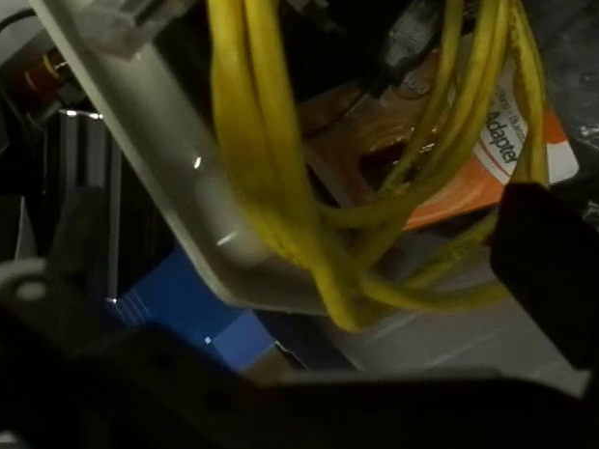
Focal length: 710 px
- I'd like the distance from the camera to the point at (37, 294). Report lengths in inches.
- Roughly 4.1 in.
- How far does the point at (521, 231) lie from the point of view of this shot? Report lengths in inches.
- Roughly 5.9 in.
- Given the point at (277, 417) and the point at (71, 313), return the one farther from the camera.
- The point at (71, 313).
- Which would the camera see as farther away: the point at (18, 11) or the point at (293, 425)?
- The point at (18, 11).
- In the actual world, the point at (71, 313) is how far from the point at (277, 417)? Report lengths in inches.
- Roughly 1.6 in.
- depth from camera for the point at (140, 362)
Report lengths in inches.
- Roughly 3.3 in.
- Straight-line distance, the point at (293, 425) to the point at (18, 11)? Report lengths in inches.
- Roughly 12.0 in.
